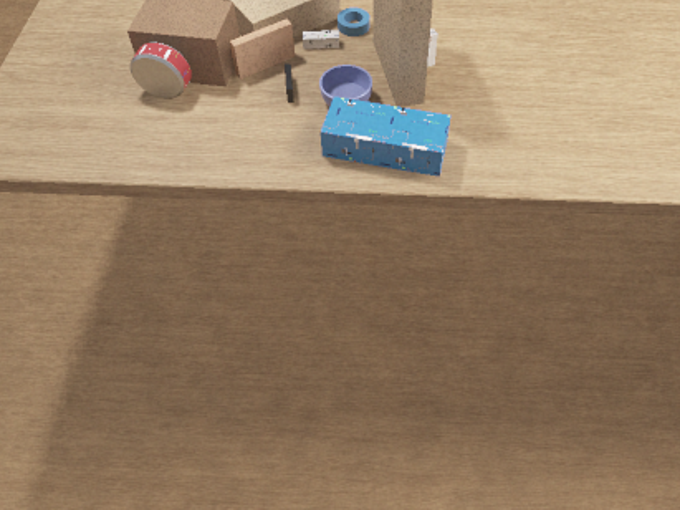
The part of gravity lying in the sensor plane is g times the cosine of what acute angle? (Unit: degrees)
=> 56
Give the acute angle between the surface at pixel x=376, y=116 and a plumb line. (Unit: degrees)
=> 90
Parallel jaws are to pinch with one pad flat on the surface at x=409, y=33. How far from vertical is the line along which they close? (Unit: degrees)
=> 90
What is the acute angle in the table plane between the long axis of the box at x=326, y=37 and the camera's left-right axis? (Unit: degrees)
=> 2
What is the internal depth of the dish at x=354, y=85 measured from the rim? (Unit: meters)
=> 0.028
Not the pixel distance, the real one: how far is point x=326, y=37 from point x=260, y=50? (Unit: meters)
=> 0.116
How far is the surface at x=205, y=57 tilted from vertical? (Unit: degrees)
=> 0
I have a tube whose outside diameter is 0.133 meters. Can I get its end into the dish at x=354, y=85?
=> No.
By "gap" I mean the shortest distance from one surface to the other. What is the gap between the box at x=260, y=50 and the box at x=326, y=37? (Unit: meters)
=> 0.020
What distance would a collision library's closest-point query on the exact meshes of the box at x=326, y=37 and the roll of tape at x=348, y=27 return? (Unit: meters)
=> 0.017
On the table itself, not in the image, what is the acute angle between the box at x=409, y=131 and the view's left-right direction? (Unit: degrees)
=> 15
